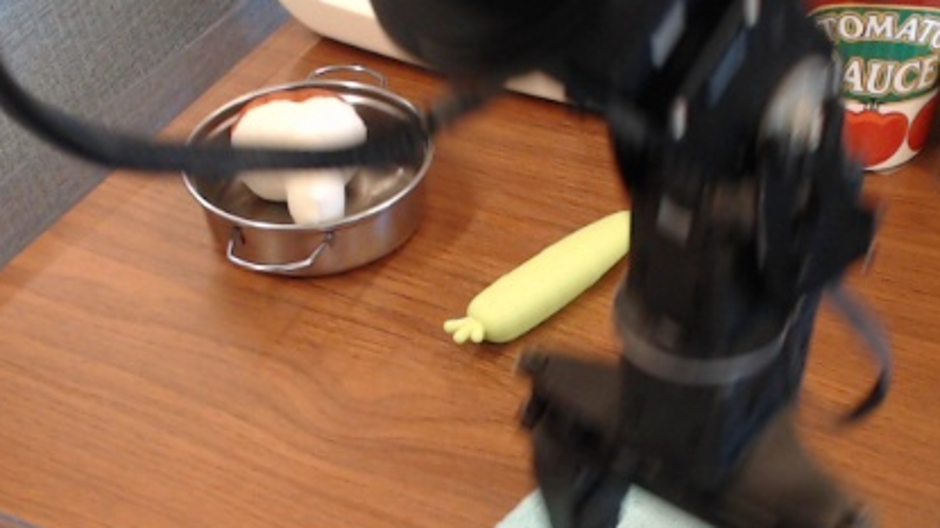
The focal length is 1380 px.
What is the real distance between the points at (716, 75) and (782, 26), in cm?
1.7
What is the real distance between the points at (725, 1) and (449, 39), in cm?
5.7
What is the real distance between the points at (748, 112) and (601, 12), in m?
0.062
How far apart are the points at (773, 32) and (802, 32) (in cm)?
1.0
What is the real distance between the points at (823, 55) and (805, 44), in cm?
0.9
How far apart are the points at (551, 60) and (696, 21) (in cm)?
4.6
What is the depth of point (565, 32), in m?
0.193
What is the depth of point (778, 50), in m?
0.242
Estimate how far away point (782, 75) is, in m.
0.247
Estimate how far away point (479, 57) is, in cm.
20.5
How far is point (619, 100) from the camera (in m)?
0.231
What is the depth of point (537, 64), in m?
0.196
